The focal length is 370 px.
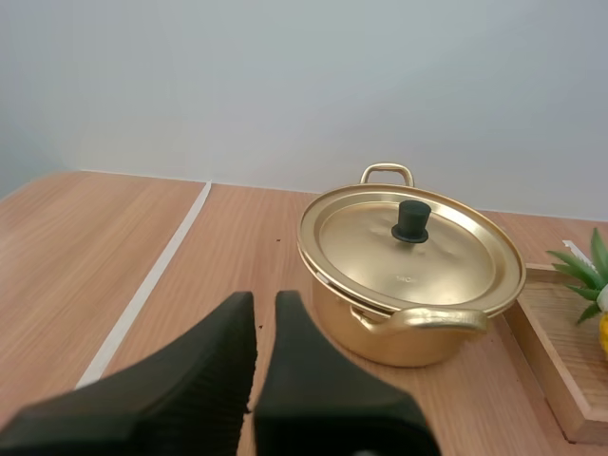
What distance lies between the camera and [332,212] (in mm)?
319

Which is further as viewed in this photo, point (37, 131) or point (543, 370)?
point (37, 131)

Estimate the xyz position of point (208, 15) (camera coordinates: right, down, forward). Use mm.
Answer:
(-107, -222, 384)

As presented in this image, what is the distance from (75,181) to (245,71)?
0.857ft

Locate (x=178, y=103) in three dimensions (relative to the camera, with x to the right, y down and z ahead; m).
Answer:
(-0.158, -0.148, 0.438)

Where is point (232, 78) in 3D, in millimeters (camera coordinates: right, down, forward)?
(-89, -169, 419)

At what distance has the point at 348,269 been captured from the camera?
25.5cm

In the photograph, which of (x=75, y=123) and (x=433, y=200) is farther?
(x=75, y=123)

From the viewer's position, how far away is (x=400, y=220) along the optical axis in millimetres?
280

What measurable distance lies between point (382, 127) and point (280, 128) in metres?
0.123

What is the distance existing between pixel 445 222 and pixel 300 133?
217 mm

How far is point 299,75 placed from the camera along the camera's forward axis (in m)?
0.414

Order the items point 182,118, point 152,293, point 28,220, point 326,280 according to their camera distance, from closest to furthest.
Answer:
1. point 326,280
2. point 152,293
3. point 28,220
4. point 182,118

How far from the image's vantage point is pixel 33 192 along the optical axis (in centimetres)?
43.8

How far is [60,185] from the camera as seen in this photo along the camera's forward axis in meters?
0.457

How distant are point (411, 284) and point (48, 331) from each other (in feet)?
0.871

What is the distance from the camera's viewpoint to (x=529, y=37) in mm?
380

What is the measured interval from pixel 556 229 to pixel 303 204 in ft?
1.062

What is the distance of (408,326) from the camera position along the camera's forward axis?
7.71 inches

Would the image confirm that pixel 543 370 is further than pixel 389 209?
No

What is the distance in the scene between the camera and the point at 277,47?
0.398 meters

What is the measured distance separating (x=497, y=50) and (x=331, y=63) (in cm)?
17.7

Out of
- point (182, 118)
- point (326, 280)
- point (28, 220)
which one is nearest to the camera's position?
point (326, 280)
